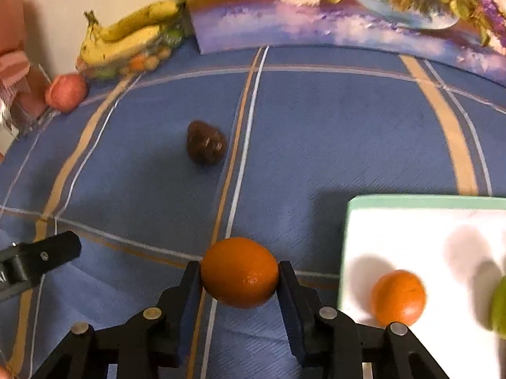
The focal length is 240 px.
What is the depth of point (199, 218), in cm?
17.9
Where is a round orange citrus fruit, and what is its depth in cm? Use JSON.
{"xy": [240, 278], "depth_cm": 9.7}
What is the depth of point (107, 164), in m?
0.233
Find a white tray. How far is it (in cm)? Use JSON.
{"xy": [376, 223], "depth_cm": 14.2}
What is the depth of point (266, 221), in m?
0.166
